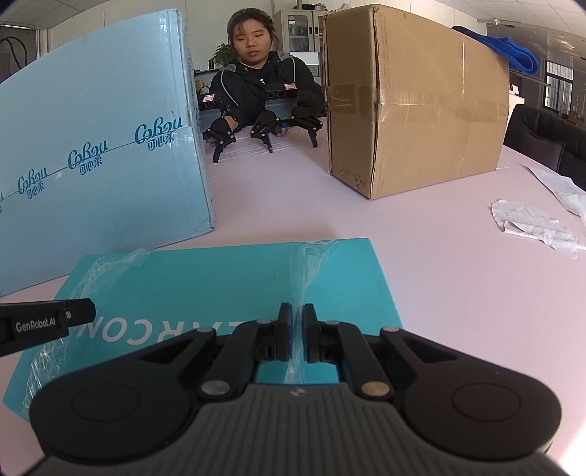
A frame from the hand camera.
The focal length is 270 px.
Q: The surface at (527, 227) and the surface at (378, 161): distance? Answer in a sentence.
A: As the crow flies, the surface at (527, 227) to the surface at (378, 161) is 260 mm.
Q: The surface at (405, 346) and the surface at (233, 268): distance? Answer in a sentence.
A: As the crow flies, the surface at (405, 346) to the surface at (233, 268) is 150 mm.
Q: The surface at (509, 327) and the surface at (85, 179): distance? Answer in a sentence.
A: As the crow flies, the surface at (509, 327) to the surface at (85, 179) is 454 mm.
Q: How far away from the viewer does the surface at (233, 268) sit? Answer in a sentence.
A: The estimated depth of the surface at (233, 268) from the camera is 200 mm.
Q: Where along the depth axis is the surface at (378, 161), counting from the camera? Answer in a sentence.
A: The surface at (378, 161) has a depth from the camera of 345 mm.
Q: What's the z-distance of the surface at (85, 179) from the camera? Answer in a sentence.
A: The camera sees the surface at (85, 179) at a depth of 230 mm.
